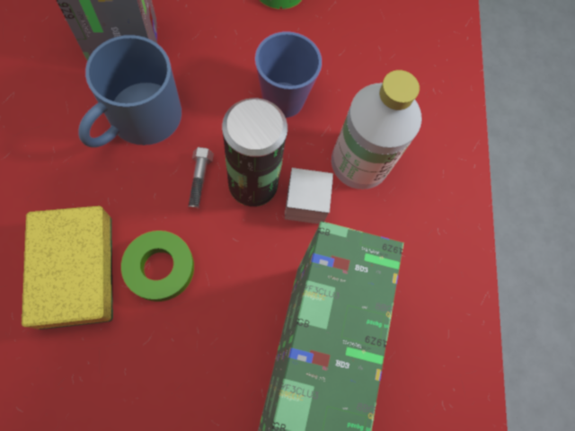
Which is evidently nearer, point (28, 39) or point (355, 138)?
point (355, 138)

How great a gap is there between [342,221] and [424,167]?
11.6 cm

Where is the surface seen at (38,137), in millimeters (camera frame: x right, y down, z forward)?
(-266, -83, 511)

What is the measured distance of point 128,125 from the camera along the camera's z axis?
47.6cm

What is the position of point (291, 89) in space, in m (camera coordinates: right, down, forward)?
(0.004, -0.124, 0.469)

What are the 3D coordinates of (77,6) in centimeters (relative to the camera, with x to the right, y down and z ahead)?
(-19.6, -19.5, 44.7)

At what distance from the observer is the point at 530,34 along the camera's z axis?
1772 millimetres

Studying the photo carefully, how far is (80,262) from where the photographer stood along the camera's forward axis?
0.439 meters

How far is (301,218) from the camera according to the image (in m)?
0.497

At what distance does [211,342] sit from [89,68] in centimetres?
28.5

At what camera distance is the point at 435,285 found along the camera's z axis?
496 millimetres

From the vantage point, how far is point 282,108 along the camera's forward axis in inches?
20.28

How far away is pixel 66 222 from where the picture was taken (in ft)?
1.473

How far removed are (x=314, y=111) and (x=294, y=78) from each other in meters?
0.044

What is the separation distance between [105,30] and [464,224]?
0.424 meters

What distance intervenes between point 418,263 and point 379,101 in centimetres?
18.6

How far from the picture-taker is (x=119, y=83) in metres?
0.519

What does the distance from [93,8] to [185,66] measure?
0.123m

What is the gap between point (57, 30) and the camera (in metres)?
0.554
